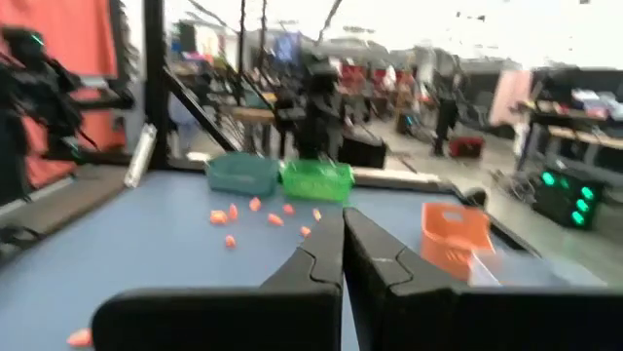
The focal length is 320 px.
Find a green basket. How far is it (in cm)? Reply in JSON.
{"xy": [318, 180], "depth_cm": 65.5}
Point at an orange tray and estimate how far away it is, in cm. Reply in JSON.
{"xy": [455, 223], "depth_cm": 54.8}
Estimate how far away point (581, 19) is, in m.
3.855
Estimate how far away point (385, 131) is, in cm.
512.2
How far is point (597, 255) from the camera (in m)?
2.465
